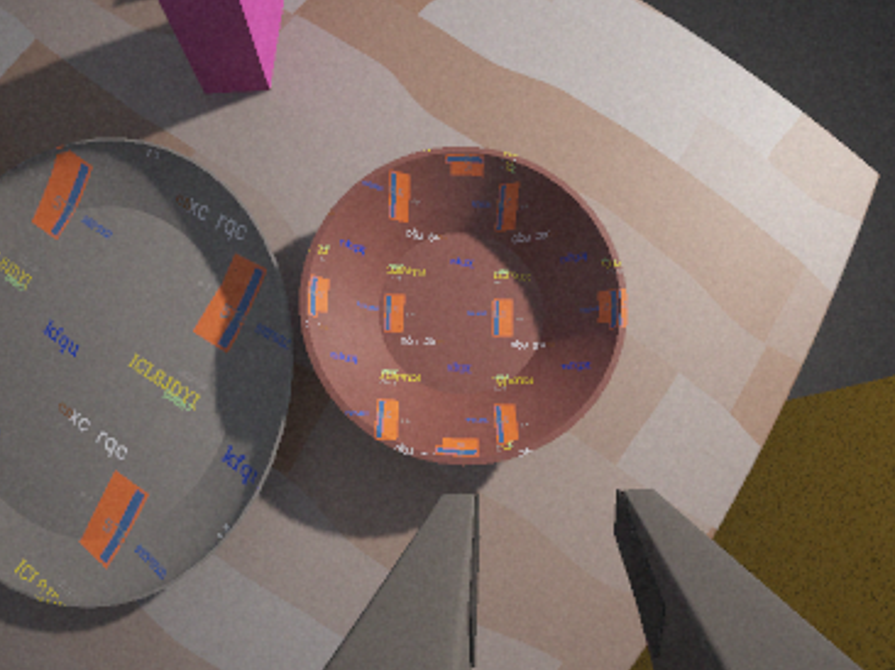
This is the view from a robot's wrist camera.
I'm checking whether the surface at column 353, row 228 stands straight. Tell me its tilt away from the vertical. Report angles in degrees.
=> 45
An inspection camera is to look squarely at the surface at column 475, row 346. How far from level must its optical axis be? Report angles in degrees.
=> 90
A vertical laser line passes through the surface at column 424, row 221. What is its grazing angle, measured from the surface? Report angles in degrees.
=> 47
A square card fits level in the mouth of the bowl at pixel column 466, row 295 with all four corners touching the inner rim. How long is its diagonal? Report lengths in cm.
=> 13.6
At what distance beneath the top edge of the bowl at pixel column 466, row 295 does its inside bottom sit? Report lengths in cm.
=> 2.8
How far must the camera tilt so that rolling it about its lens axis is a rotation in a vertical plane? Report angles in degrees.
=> 78
